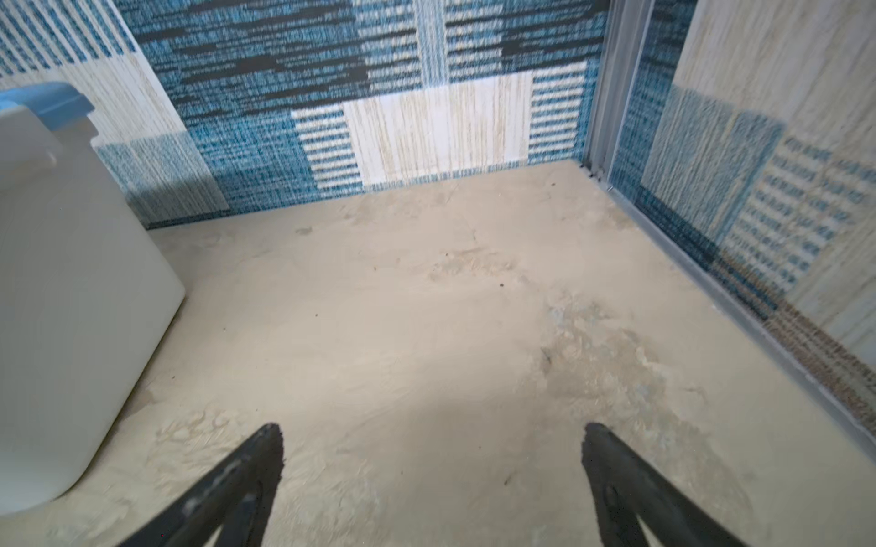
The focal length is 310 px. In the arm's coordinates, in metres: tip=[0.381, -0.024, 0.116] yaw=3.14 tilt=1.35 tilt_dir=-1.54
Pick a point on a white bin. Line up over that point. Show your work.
White bin: at (92, 291)
Where the gripper would land: (456, 534)
Gap right in the image ≈ -0.254 m
Gap up in the image ≈ 0.127 m
Image right, in the arm's axes = (cos(yaw), sin(yaw)) = (cos(3.14), sin(3.14)) = (-1.000, 0.002)
Image up, in the arm's axes = (-sin(yaw), cos(yaw)) = (-0.002, -1.000)
Move = gap right × image right + gap up × image up = -0.254 × (-1.000, 0.002) + 0.127 × (-0.002, -1.000) = (0.254, -0.128) m
New position = tip + move = (0.381, -0.024) + (0.254, -0.128) = (0.635, -0.152) m
Length of the move = √(0.254² + (-0.128)²) = 0.284 m
Lined up to begin with (within 0.02 m)? 0.284 ≥ 0.02, so no
